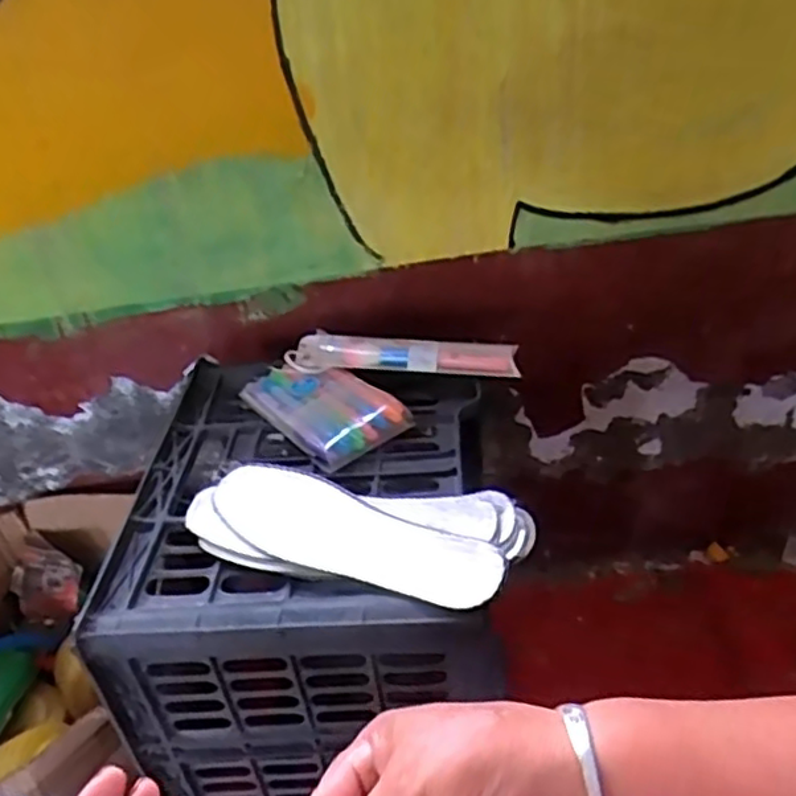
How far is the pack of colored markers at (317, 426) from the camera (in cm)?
65.4
